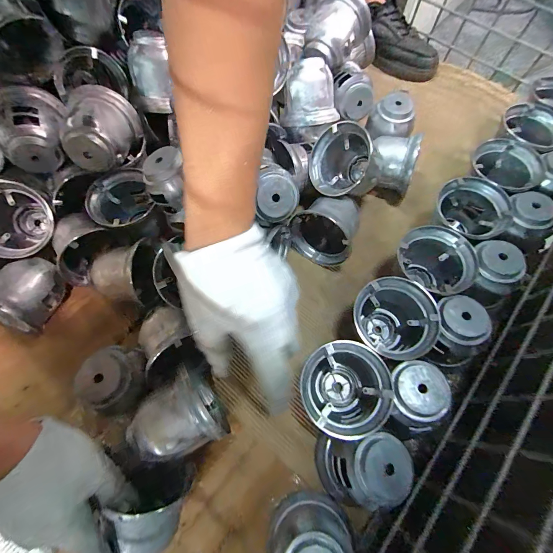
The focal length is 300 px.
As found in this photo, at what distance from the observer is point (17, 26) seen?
14.51 inches

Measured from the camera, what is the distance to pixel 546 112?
1.554 feet

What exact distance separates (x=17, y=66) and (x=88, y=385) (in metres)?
0.415

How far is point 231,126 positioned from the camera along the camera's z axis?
0.211 m

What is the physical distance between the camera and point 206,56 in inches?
7.85

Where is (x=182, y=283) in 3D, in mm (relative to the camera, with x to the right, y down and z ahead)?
(-74, 6, 236)

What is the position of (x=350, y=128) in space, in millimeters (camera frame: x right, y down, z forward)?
(96, -190, 385)

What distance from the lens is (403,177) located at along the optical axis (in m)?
0.442

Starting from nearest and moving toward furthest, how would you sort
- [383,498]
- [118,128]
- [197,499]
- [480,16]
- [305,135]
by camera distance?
[383,498] → [197,499] → [118,128] → [305,135] → [480,16]

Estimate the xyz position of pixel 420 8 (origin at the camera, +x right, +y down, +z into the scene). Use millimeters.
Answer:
(299, -557, 621)

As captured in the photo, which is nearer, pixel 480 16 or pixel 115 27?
pixel 115 27

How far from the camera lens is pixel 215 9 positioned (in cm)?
19.0

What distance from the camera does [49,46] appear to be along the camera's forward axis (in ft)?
1.269

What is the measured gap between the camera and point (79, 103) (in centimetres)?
37.1

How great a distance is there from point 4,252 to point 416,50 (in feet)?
2.595

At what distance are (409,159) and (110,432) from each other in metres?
0.504

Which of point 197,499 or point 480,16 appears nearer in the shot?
point 197,499

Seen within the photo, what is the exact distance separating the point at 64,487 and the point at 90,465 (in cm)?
2.0

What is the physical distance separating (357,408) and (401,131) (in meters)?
0.415

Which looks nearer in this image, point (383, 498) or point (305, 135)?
point (383, 498)

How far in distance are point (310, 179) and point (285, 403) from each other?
304 mm

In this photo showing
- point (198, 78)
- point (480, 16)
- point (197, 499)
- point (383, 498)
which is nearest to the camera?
point (198, 78)

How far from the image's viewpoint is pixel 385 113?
47.0cm
